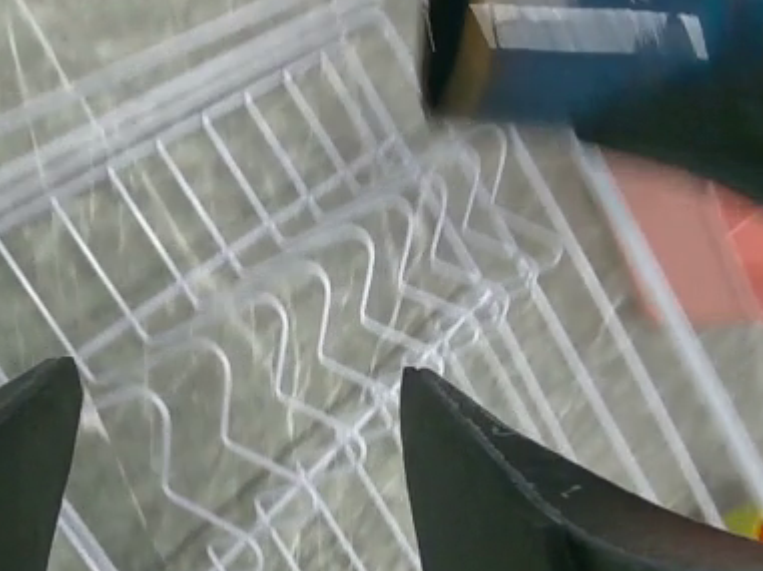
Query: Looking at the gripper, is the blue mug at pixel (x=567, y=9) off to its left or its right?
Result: It's right for the blue mug at pixel (x=567, y=9).
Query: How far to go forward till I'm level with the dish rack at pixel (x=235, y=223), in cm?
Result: Approx. 20.5 centimetres.
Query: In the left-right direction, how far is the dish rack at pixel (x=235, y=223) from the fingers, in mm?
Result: It comes to 15 millimetres to the left.
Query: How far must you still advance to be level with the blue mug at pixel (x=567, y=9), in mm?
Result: 92 millimetres from the fingertips.
